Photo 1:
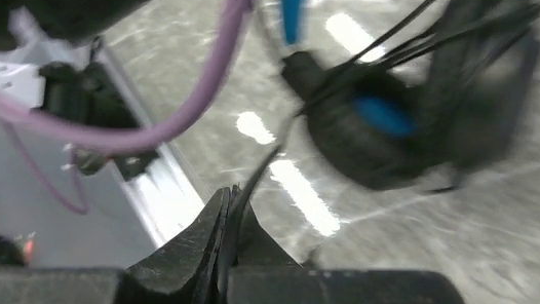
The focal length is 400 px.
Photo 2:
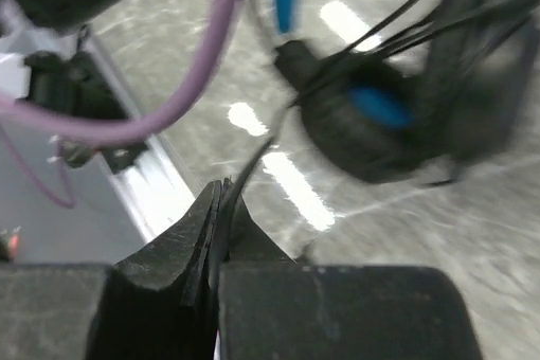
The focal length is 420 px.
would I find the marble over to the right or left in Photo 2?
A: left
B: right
B
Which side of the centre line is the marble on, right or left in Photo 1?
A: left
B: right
B
